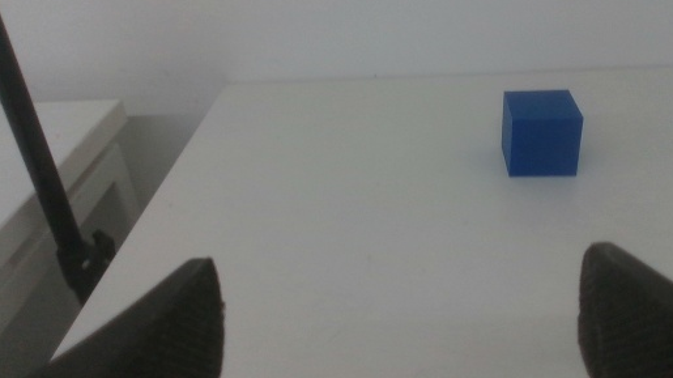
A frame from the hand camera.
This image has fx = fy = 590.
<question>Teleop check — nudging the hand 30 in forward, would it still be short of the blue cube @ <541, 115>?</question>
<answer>no</answer>
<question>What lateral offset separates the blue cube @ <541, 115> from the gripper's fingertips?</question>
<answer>0.112 m right</answer>
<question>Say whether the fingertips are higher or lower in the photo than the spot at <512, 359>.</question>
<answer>higher</answer>
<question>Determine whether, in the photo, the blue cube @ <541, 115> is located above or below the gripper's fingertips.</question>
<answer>above</answer>
